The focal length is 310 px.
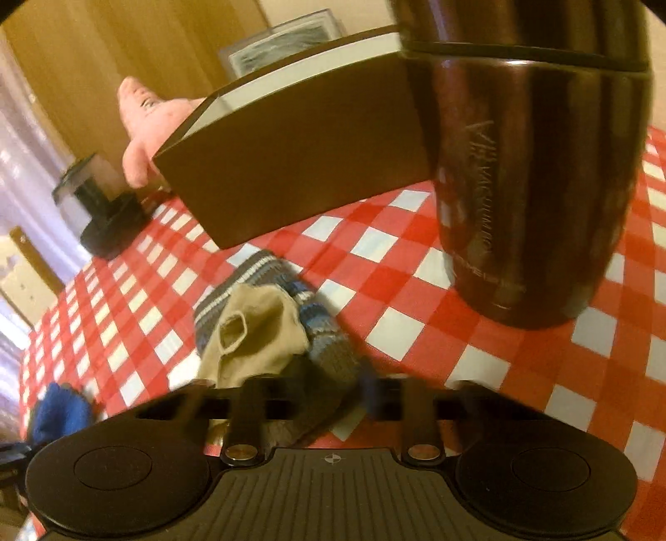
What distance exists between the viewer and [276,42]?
1.390ft

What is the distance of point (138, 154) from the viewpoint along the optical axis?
37.1cm

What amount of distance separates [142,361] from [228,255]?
13.2 centimetres

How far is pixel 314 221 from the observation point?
0.271 m

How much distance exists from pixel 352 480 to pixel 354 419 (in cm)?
11.4

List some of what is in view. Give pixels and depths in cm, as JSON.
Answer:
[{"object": "dark metal flask", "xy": [537, 187], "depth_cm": 8.7}]

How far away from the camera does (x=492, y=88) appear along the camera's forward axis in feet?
0.229

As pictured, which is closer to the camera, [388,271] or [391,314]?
[391,314]

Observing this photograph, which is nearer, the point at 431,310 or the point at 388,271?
the point at 431,310

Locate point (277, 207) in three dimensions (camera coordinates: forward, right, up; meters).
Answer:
(0.264, -0.048, 0.071)

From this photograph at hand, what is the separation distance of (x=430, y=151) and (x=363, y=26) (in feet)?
1.663

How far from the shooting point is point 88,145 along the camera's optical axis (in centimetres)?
38.6

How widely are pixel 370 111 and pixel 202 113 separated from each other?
23.8cm

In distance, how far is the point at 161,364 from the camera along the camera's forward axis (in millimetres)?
233

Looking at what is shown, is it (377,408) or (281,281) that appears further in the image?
(281,281)

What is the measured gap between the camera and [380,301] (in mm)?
198

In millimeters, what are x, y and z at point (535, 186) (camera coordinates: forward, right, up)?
(87, 71, 35)

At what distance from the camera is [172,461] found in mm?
50
